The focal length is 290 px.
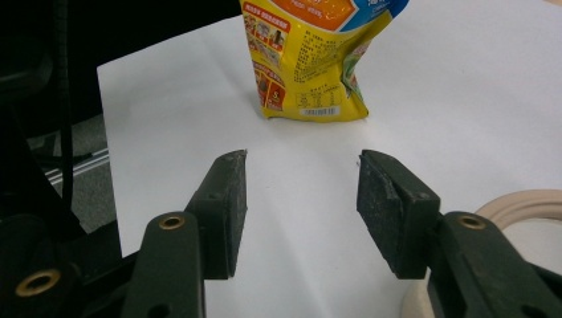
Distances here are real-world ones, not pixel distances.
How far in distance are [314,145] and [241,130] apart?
0.071 m

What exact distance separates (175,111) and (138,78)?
0.289ft

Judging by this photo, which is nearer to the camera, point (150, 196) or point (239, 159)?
point (239, 159)

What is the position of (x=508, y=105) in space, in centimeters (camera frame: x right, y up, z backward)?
(19.6, 4.6, -24.6)

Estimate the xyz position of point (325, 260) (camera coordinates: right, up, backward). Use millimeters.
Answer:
(30, -67, -190)

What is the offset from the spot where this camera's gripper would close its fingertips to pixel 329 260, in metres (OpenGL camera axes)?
(0.023, -0.061, -0.078)

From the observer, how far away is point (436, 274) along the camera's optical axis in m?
0.069

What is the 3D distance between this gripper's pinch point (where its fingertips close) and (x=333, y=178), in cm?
12.0

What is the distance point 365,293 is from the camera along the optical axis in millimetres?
175

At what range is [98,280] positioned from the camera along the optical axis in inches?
2.43

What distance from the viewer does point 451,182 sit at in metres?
0.211

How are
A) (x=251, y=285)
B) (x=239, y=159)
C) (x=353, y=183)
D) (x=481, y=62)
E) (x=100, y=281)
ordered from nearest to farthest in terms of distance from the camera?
(x=100, y=281) → (x=239, y=159) → (x=251, y=285) → (x=353, y=183) → (x=481, y=62)

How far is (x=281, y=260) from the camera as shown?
0.195 meters

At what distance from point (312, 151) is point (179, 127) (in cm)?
13.5

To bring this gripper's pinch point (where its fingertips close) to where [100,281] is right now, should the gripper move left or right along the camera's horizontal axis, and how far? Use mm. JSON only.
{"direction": "left", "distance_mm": 48}

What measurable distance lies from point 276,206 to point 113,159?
0.548ft

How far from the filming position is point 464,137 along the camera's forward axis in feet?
0.765

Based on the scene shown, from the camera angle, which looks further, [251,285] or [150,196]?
[150,196]

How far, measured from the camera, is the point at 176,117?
29.5cm

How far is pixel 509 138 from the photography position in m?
0.226

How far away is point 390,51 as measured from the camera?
0.314m

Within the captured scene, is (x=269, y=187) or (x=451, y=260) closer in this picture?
(x=451, y=260)

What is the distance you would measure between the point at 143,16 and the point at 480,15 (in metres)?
0.838

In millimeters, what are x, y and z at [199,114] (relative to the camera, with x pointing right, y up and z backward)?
(-82, 45, -292)

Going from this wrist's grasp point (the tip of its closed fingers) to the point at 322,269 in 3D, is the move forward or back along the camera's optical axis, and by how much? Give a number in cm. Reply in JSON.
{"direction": "forward", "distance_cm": 7.5}

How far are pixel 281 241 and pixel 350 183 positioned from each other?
0.069m

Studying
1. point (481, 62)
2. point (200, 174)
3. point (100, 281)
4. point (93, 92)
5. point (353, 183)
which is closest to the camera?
point (100, 281)
